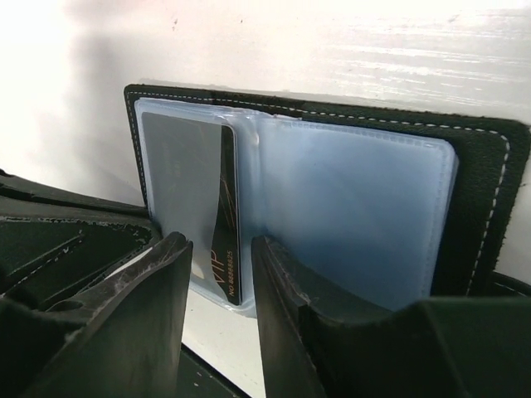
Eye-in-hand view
- side shift to align with the black credit card near (x=182, y=140): 1.7 cm left
- remaining gripper advance to the black credit card near (x=182, y=140): 3.8 cm
